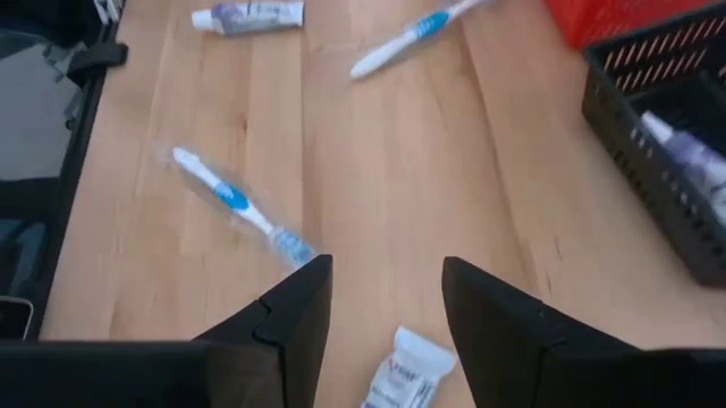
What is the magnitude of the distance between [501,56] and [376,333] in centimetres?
22.4

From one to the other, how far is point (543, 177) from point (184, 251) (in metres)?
0.251

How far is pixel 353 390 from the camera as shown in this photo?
0.685ft

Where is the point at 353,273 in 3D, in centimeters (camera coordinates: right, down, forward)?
(-0.5, 4.3, 23.5)

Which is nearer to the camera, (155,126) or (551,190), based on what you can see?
(551,190)

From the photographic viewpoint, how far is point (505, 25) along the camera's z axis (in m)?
0.292

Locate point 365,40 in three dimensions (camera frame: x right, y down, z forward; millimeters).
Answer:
(5, -141, 311)

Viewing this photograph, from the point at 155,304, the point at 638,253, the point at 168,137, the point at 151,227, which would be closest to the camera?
the point at 638,253

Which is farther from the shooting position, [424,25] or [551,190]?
[424,25]

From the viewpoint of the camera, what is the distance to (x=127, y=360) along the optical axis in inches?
1.33

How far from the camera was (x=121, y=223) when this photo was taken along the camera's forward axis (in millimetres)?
280

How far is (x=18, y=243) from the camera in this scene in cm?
26.7

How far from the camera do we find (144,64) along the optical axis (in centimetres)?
34.8

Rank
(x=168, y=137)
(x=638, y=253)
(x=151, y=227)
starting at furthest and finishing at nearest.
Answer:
(x=168, y=137) → (x=151, y=227) → (x=638, y=253)

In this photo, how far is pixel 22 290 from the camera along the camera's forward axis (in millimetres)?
256

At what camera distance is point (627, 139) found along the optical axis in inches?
8.05

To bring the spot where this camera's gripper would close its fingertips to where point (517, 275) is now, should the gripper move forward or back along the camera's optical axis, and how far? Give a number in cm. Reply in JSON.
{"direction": "forward", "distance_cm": 10.9}

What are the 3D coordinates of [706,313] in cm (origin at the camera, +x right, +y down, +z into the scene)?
(18.4, 5.7, 19.5)

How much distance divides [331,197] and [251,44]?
0.177m

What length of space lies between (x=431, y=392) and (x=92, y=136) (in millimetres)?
342

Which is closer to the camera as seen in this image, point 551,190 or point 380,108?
point 551,190

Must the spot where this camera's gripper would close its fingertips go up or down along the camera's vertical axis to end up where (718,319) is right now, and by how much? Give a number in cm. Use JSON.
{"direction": "down", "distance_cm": 4.1}

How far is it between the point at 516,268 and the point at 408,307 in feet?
0.225

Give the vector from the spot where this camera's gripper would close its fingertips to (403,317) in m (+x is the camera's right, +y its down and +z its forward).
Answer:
(0.015, 0.048, 0.111)

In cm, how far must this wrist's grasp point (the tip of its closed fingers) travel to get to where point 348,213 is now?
14.4

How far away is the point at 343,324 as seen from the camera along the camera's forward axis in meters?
0.224

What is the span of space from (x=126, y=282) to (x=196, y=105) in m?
0.153
